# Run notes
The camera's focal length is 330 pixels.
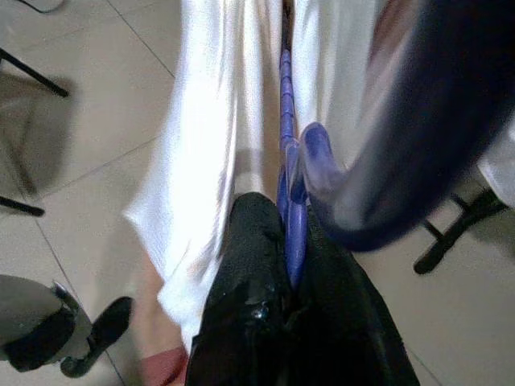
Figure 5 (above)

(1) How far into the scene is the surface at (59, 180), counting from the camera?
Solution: Around 84.6 cm.
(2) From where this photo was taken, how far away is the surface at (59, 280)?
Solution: Roughly 74.0 cm.
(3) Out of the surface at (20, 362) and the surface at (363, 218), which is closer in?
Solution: Should be the surface at (363, 218).
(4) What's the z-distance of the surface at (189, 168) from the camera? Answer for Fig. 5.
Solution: Roughly 9.9 cm.
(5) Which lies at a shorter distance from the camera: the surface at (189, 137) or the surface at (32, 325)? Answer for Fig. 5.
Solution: Should be the surface at (189, 137).
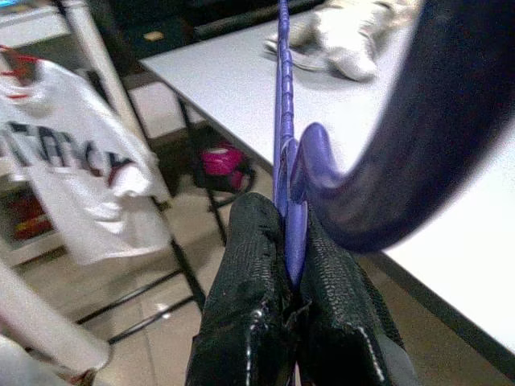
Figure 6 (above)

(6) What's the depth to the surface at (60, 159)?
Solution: I'd say 77.5 cm.
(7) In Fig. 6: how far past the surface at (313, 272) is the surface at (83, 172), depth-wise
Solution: by 71.1 cm
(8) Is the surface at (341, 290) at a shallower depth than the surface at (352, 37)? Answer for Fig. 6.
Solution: Yes.
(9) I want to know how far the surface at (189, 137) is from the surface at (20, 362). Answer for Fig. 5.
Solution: 44.5 cm or so.
